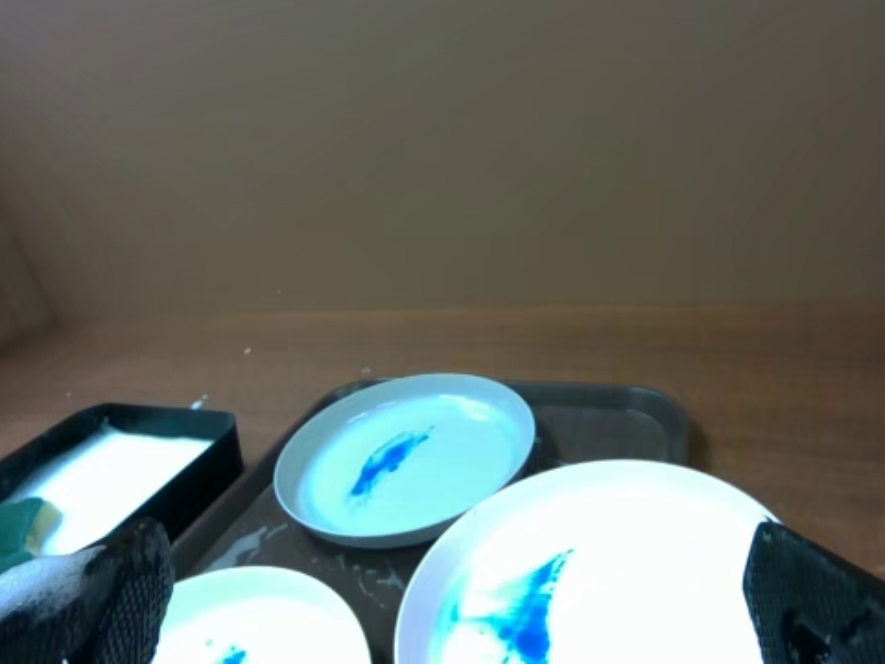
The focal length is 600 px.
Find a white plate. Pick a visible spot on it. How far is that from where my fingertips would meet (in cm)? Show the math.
Where the fingertips would meet: pixel (457, 549), depth ≈ 9.5 cm
White plate: pixel (417, 445), depth ≈ 44.5 cm
Ahead = object depth - fingertip depth = 44.5 - 9.5 = 35.0 cm
Right of the fingertips ≈ -3.1 cm
Down from the fingertips ≈ 5.1 cm
Total distance = √(ahead² + right² + down²) = √(35.0² + (-3.1)² + 5.1²) = 35.5 cm
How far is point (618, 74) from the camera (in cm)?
51.5
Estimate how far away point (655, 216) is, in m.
0.56
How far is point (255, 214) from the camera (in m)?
0.73
